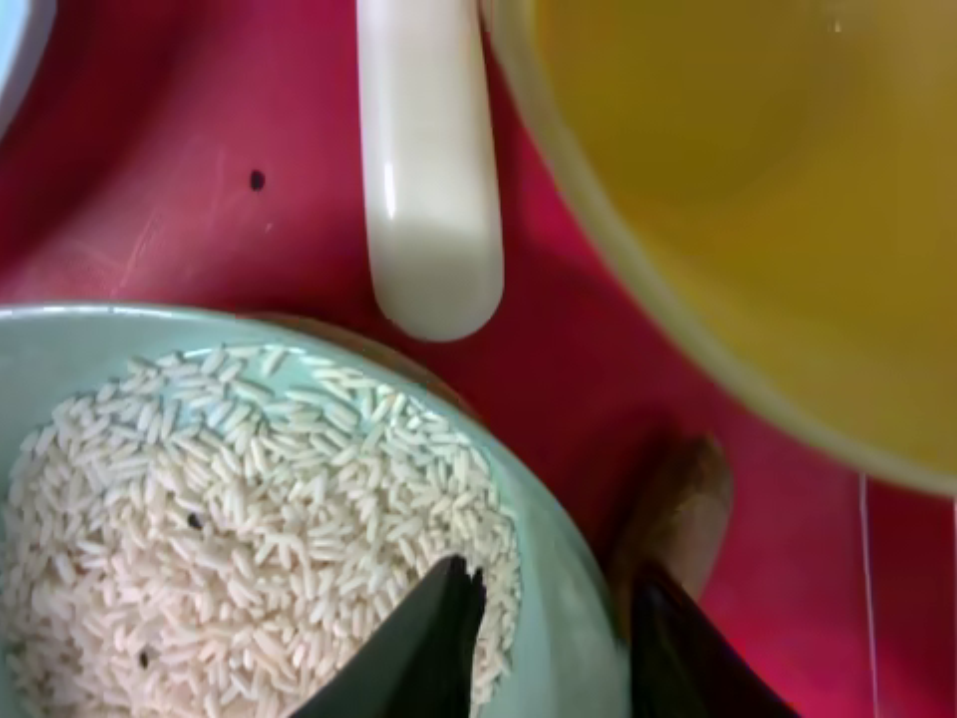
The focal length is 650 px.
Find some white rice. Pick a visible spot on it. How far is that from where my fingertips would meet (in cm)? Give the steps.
Where the fingertips would meet: pixel (550, 589), depth ≈ 9.5 cm
White rice: pixel (232, 515), depth ≈ 11.0 cm
Ahead = object depth − fingertip depth = 11.0 − 9.5 = 1.5 cm
Right of the fingertips ≈ -5.5 cm
Down from the fingertips ≈ -0.7 cm
Distance = √(ahead² + right² + down²) = √(1.5² + (-5.5)² + (-0.7)²) = 5.7 cm
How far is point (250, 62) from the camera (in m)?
0.101
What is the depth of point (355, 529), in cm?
11.5
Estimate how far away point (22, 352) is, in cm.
8.9
